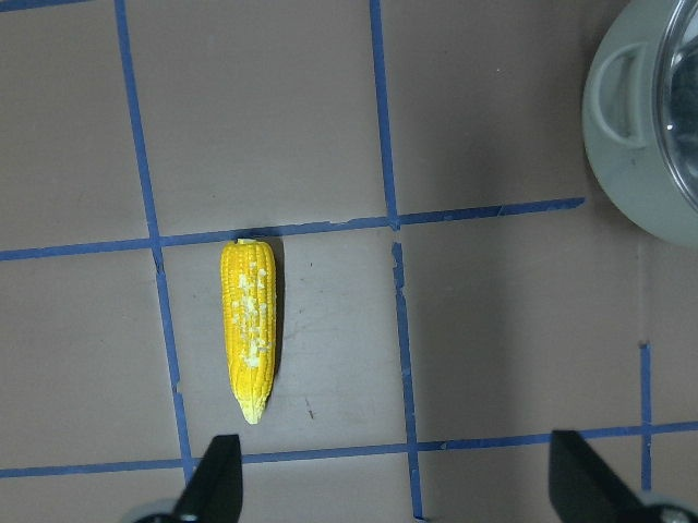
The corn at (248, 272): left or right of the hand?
Left.

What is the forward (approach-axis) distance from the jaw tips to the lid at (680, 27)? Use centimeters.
20.0 cm.

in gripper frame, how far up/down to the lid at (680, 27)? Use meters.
0.194 m up.

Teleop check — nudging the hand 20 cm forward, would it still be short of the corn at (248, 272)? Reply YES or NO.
YES.

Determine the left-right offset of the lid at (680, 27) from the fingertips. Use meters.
0.205 m right.

